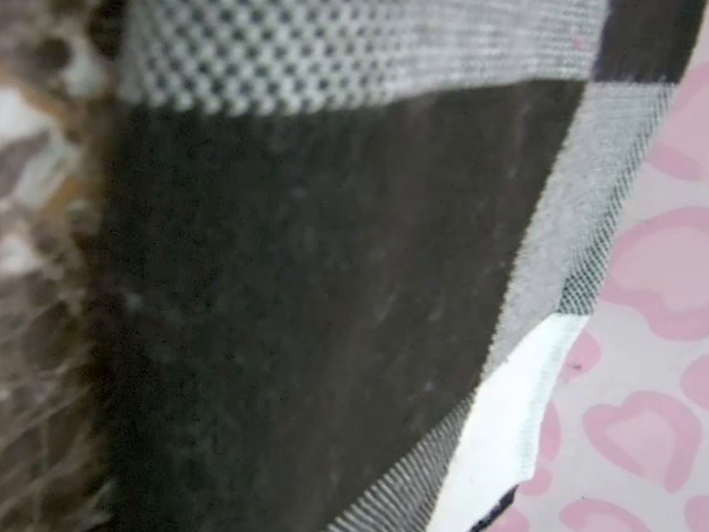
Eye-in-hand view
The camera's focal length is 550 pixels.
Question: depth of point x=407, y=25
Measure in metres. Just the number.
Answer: 0.071

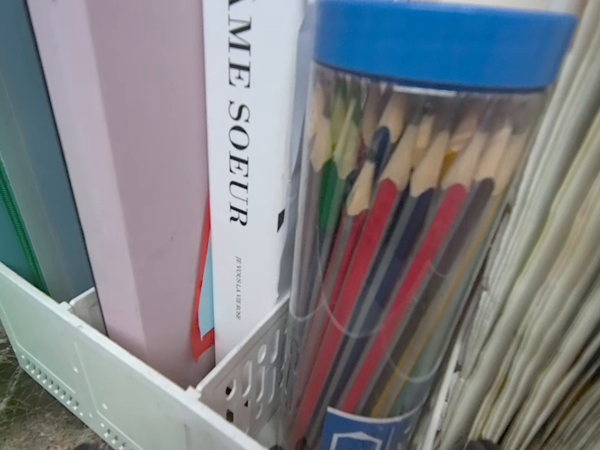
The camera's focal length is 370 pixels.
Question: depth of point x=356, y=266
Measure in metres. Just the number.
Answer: 0.117

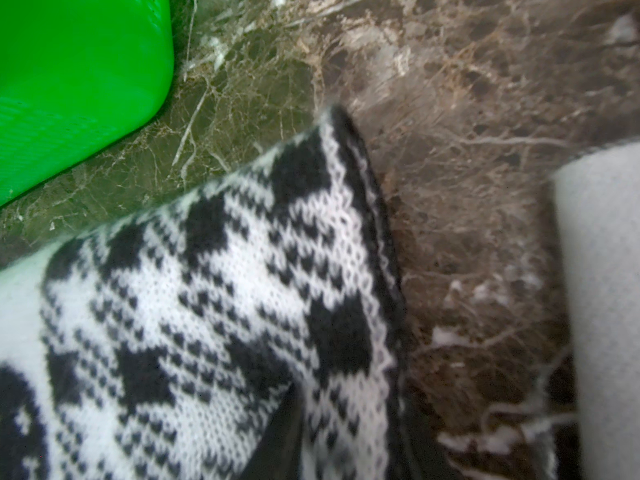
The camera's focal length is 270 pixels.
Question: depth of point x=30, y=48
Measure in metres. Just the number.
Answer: 0.114

